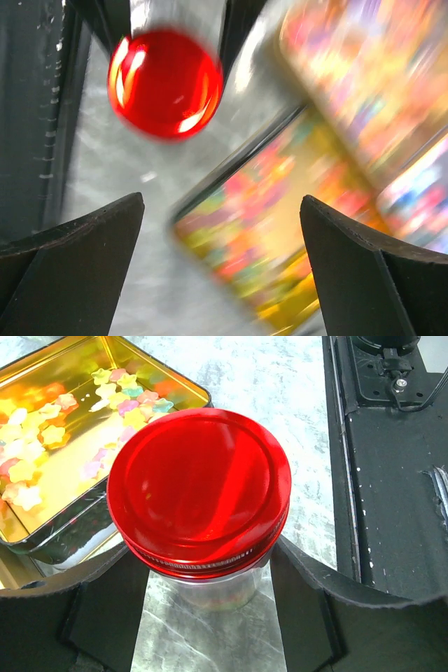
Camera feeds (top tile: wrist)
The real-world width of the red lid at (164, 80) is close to 6.1 cm.
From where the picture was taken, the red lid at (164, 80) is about 15.0 cm away.
